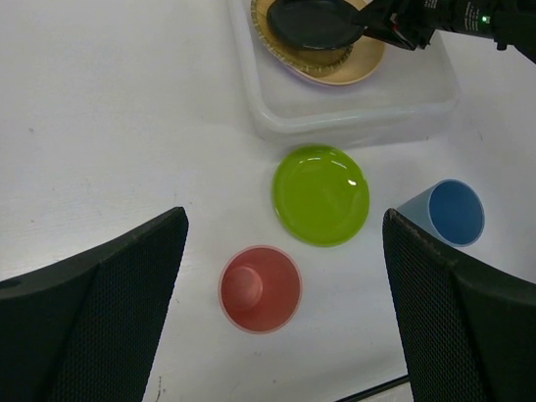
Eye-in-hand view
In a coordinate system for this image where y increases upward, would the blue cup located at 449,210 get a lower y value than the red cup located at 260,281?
no
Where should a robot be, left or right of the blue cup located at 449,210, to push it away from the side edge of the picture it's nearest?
right
